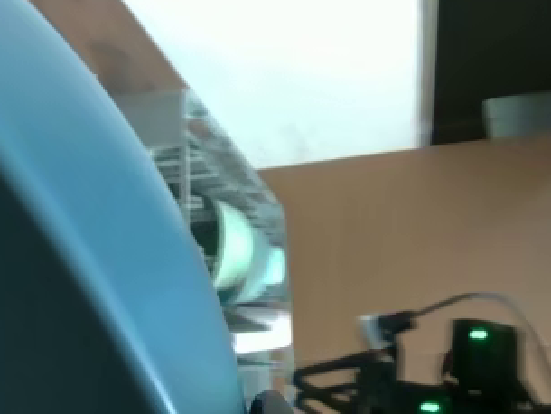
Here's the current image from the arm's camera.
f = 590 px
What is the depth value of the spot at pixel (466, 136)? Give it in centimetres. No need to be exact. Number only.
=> 117
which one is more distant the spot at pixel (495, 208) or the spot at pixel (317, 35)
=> spot at pixel (495, 208)
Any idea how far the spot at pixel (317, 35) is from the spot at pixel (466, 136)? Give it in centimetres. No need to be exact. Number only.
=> 47
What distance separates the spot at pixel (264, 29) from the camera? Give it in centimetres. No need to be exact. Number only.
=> 81
